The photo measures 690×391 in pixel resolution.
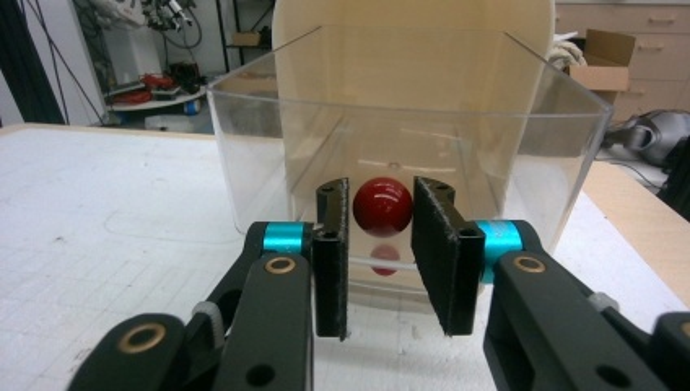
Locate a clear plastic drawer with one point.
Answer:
[528, 163]

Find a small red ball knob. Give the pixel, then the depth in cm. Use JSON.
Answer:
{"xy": [383, 206], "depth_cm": 10.8}

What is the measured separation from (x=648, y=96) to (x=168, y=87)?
320.8 cm

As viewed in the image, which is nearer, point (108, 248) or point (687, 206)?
point (108, 248)

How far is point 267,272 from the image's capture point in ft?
0.215

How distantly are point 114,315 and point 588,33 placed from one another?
2534 mm

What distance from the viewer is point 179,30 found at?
2.815 meters

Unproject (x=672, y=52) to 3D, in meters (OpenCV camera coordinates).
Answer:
(1.875, -0.812, 2.014)

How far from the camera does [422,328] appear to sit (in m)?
0.224

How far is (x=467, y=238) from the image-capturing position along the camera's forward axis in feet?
0.244

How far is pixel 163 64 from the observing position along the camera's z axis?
295.6 cm

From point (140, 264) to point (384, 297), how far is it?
7.48 inches

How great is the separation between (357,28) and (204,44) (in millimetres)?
3134

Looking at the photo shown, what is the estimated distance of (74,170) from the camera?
42.4cm

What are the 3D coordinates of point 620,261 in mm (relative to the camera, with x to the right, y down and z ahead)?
(226, 54, 287)

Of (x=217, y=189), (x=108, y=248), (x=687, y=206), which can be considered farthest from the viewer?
(x=687, y=206)

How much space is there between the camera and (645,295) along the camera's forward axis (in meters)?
0.254

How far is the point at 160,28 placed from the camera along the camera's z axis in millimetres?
2654

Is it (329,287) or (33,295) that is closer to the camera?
(329,287)
